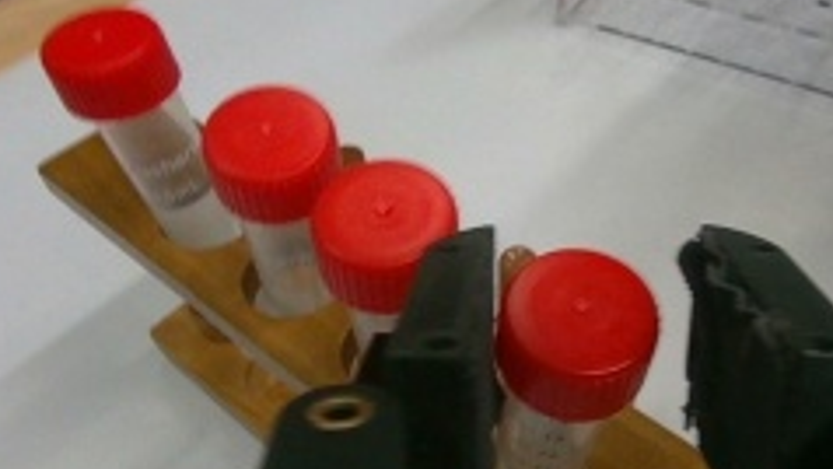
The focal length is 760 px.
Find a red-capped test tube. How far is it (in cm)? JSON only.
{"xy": [110, 64], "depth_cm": 13.0}
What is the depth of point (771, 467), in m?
0.073
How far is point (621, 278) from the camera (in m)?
0.088
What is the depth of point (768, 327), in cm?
7.4
